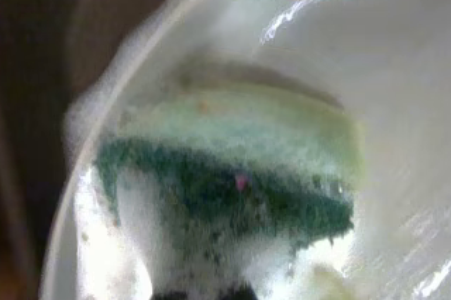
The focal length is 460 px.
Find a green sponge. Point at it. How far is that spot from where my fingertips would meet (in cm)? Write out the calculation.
Where the fingertips would meet: pixel (203, 283), depth ≈ 9.5 cm
Green sponge: pixel (243, 145), depth ≈ 9.0 cm
Ahead = object depth - fingertip depth = 9.0 - 9.5 = -0.5 cm
Right of the fingertips ≈ 0.8 cm
Down from the fingertips ≈ -2.9 cm
Distance = √(ahead² + right² + down²) = √((-0.5)² + 0.8² + (-2.9)²) = 3.0 cm
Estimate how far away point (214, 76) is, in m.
0.099
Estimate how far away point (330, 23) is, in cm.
9.5
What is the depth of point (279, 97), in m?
0.096
